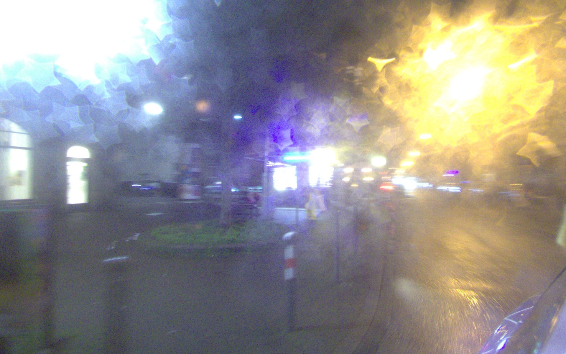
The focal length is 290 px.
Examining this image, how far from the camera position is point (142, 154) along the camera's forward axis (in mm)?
43646

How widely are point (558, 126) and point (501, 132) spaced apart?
537 inches

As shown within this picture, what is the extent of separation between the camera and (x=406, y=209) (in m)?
15.6

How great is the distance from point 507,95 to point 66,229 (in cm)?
4477

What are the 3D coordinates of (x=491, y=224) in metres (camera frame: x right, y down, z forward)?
(7.19, 1.64, 9.94)

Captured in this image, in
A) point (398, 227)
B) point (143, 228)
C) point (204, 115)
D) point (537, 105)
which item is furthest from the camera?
point (537, 105)

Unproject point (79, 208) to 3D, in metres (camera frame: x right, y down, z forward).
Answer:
(-8.45, 1.40, 12.35)

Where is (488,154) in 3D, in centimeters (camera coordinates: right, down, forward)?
(3115, -278, 4357)

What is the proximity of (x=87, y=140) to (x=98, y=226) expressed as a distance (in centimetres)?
542

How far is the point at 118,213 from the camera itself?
12.0 m

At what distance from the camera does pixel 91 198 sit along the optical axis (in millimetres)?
12736

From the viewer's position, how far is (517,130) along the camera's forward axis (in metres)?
33.2

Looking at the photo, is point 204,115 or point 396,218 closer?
point 204,115

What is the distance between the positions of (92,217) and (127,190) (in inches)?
733

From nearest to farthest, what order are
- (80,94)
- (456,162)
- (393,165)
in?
(80,94) → (456,162) → (393,165)

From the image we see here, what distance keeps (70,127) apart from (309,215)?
10.0 meters

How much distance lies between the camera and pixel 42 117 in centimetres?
1082

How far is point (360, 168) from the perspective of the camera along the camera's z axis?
112 ft

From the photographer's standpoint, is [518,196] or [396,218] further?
[518,196]

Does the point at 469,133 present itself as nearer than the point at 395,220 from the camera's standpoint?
No

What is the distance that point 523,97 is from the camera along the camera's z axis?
3121 centimetres

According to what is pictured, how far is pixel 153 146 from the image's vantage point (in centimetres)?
4283

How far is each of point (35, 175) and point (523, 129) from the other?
4087cm
